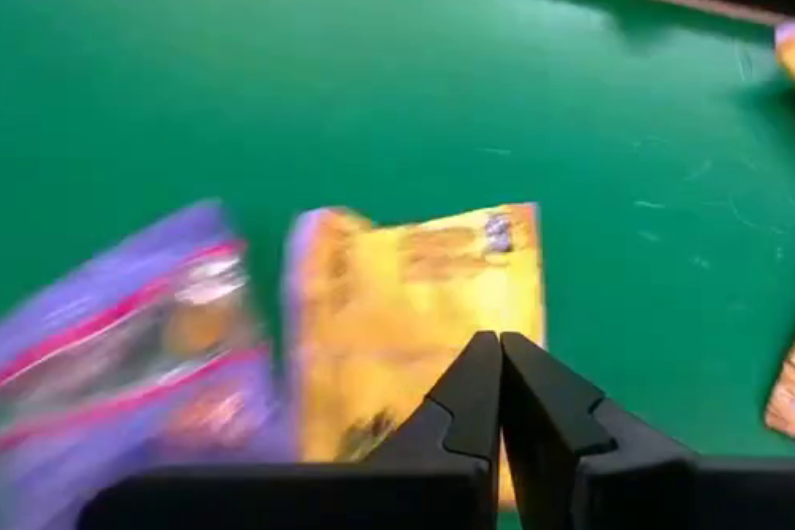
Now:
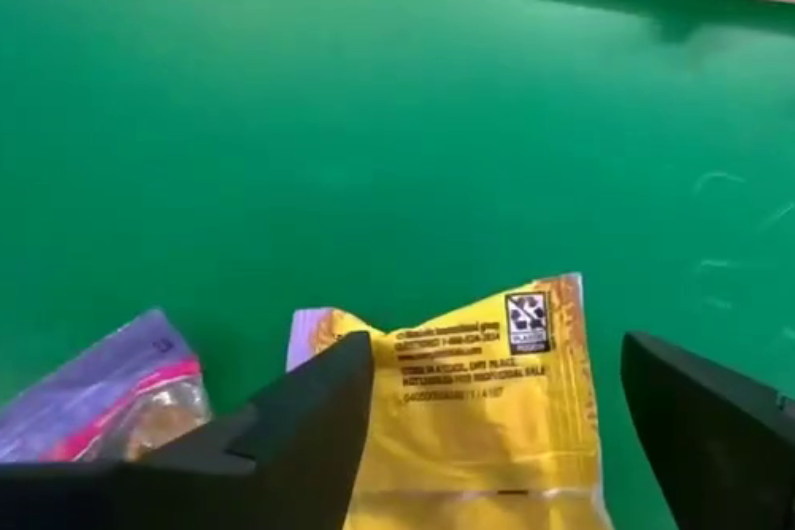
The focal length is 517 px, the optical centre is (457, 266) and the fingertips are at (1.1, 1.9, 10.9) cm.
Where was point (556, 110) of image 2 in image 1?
[530, 82]
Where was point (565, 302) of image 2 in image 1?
[525, 220]
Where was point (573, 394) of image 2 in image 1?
[526, 284]
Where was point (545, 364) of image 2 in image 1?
[507, 260]
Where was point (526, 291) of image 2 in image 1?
[496, 210]
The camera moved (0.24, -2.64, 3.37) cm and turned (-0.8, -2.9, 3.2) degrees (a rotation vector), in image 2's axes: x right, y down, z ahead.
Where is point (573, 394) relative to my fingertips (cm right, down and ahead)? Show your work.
Same point in image 1: (526, 284)
Lens distortion: small
With the camera's turn undone = (526, 284) rotated by (0.8, 2.9, -3.2) degrees = (554, 272)
Shift in y = 272 − 394 = -122 px
Pixels from centre = 272 − 266 = 6 px
Depth = (focal length × move down − pixels from centre × move ahead) ÷ shift = (517 × (-2.64) − 6 × 3.37) ÷ (-122) = (-1364.88 − 20.22) ÷ (-122) = -1385.1 ÷ (-122) = 11.4 cm
Right of the camera = (x − centre x) × depth ÷ focal length = (573 − 457) × 11.4 ÷ 517 = 2.6 cm
Down from the camera = (y − centre y) × depth ÷ focal length = (394 − 266) × 11.4 ÷ 517 = 2.8 cm
From the fingertips = (right, down, depth) − fingertips = (2.6, 2.8, 11.4) − (1.1, 1.9, 10.9) = (1.5, 0.9, 0.5) cm
Is that point where the fingertips would close? maybe
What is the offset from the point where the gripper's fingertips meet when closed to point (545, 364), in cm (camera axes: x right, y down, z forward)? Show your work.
Same point in image 1: (507, 260)
Lens distortion: small
With the camera's turn undone = (507, 260) rotated by (0.8, 2.9, -3.2) degrees = (533, 249)
Shift in y = 249 − 364 = -115 px
Pixels from centre = 249 − 266 = -17 px
Depth = (focal length × move down − pixels from centre × move ahead) ÷ shift = (517 × (-2.64) − (-17) × 3.37) ÷ (-115) = (-1364.88 − (-57.29)) ÷ (-115) = -1307.59 ÷ (-115) = 11.4 cm
Right of the camera = (x − centre x) × depth ÷ focal length = (545 − 457) × 11.4 ÷ 517 = 1.9 cm
Down from the camera = (y − centre y) × depth ÷ focal length = (364 − 266) × 11.4 ÷ 517 = 2.2 cm
From the fingertips = (right, down, depth) − fingertips = (1.9, 2.2, 11.4) − (1.1, 1.9, 10.9) = (0.8, 0.3, 0.5) cm
Is that point where the fingertips would close? yes
